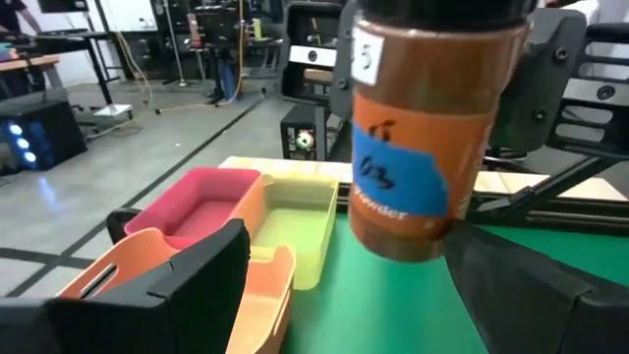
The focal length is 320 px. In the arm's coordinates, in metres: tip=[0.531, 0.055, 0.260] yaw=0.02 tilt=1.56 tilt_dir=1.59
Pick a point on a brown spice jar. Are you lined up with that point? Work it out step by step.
Brown spice jar: pixel (431, 147)
Spot straight below the gripper: (347, 235)
Error right in the picture ≈ 0.023 m
Error up in the picture ≈ -0.009 m, ignoring height (the point only appears above the landing spot because of the viewpoint)
Picture right, in the arm's axes = (cos(yaw), sin(yaw)) = (cos(0.02), sin(0.02)) = (1.000, 0.020)
Picture up, in the arm's axes = (-sin(yaw), cos(yaw)) = (-0.020, 1.000)
Move = error right · picture right + error up · picture up = 0.023 · (1.000, 0.020) + (-0.009) · (-0.020, 1.000) = (0.023, -0.009) m
Target = tip + move = (0.531, 0.055) + (0.023, -0.009) = (0.554, 0.046) m
Distance to move = √(0.023² + (-0.009)²) = 0.025 m
Lined up (within 0.02 m)? 0.025 ≥ 0.02, so no
